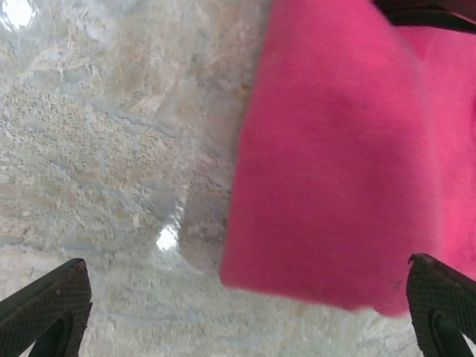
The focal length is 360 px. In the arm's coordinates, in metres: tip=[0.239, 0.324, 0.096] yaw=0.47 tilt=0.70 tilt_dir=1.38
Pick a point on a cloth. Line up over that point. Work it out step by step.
Cloth: pixel (384, 130)
Spot straight below the gripper: (162, 230)
Offset right in the picture ≈ 0.070 m
Offset up in the picture ≈ 0.044 m
Picture right, in the arm's axes = (cos(yaw), sin(yaw)) = (cos(0.47), sin(0.47)) = (0.892, 0.453)
Picture up, in the arm's axes = (-sin(yaw), cos(yaw)) = (-0.453, 0.892)
Move = offset right × picture right + offset up × picture up = 0.070 × (0.892, 0.453) + 0.044 × (-0.453, 0.892) = (0.043, 0.071) m
New position = tip + move = (0.239, 0.324) + (0.043, 0.071) = (0.282, 0.395) m
Distance to move = √(0.043² + 0.071²) = 0.083 m
Lined up to begin with (within 0.02 m)? 0.083 ≥ 0.02, so no
